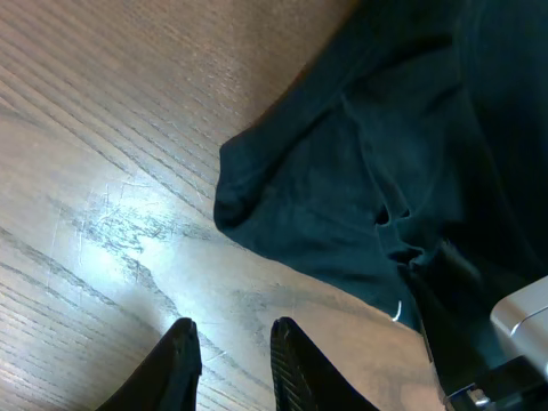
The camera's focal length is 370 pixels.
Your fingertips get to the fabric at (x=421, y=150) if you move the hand 11 centimetres right, 1 centimetre up and 13 centimetres forward.
